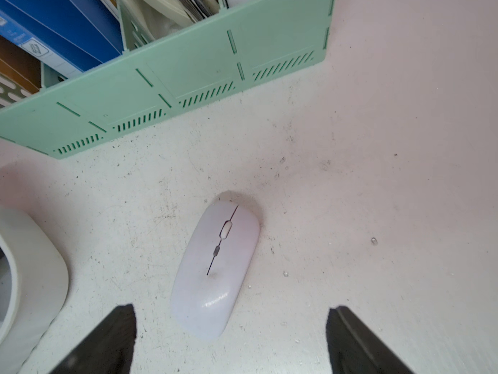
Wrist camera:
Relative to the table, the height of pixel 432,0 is 0.0 cm.
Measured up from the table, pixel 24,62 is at 9.9 cm.
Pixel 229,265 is 2.5 cm above the table.
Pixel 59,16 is 11.2 cm above the table.
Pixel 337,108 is 0.0 cm above the table.
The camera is 23.1 cm above the table.
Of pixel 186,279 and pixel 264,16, pixel 186,279 is lower.
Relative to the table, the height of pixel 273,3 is 8.3 cm.
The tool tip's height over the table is 12.9 cm.
